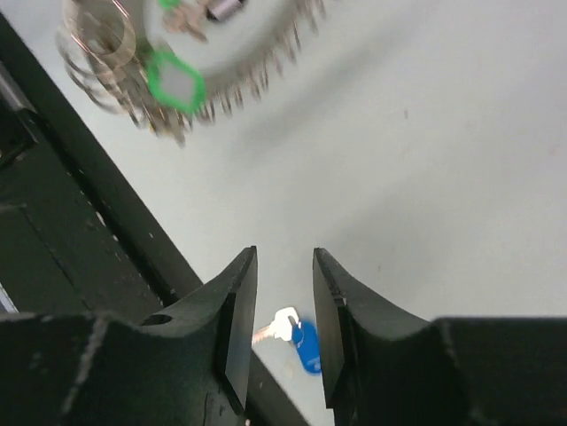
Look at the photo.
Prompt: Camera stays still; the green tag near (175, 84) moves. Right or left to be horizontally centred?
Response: right

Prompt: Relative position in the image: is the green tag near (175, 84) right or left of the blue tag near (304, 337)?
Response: left

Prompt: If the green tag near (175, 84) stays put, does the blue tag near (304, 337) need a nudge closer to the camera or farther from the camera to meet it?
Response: closer

